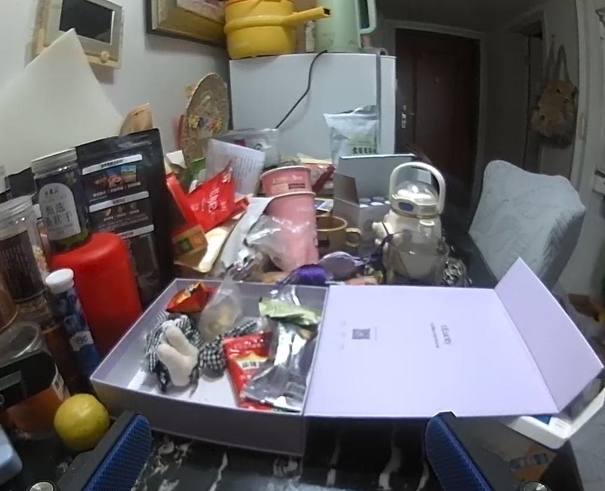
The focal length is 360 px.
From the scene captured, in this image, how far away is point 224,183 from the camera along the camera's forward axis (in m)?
0.644

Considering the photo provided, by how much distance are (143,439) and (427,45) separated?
409.0 cm

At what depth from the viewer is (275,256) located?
1.660 feet

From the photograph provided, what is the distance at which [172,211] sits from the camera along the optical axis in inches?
19.46

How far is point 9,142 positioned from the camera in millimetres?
395

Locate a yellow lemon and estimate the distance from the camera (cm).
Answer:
[80,420], 26.2 cm

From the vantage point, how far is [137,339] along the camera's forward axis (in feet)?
1.299

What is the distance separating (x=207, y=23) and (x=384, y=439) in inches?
44.41

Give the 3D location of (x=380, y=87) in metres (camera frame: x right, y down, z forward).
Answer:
(0.233, -0.487, 1.004)

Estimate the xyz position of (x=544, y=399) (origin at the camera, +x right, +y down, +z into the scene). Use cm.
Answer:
(21.4, 12.2, 24.1)

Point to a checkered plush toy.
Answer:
(178, 352)

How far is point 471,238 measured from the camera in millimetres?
828

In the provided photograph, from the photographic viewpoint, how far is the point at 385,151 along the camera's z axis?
1.068 meters

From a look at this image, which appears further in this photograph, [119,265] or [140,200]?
[140,200]

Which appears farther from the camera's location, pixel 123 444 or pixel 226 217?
pixel 226 217

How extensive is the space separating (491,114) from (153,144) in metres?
3.683

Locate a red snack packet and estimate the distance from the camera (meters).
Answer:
(247, 362), 0.380 meters

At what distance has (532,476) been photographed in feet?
0.724

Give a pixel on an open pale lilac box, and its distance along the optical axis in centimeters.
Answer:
[202,420], 28.7 centimeters

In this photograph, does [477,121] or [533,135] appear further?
[477,121]

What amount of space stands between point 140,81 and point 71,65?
10.35 inches
